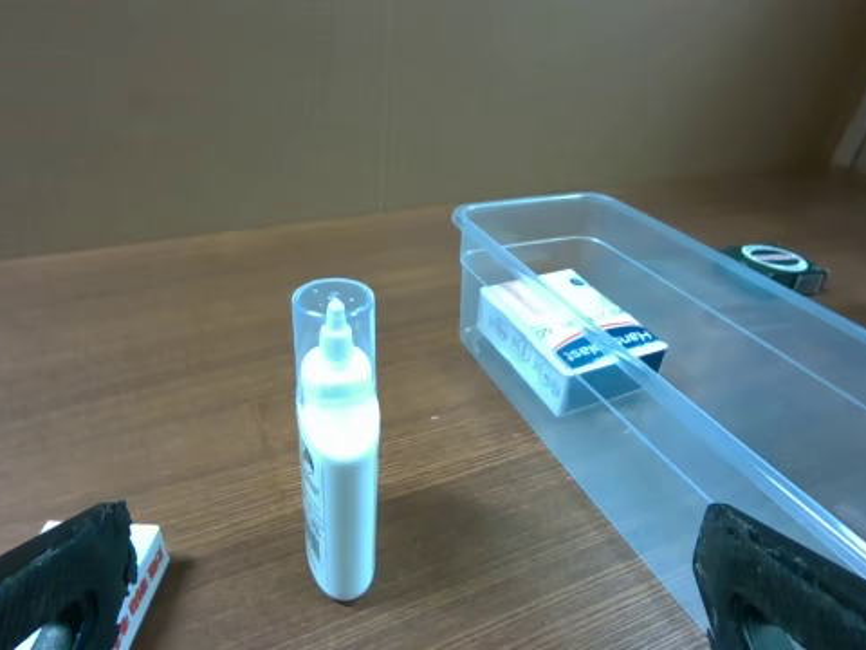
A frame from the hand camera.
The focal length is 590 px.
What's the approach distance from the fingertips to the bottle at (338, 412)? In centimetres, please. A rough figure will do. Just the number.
10
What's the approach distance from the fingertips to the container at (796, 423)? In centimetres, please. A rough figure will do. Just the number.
20
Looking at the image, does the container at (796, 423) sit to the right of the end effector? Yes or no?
Yes.
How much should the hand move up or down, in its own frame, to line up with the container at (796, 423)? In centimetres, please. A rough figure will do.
down: 12
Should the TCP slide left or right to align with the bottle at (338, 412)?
left
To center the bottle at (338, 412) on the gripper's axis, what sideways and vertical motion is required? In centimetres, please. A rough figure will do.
left: 3; down: 5
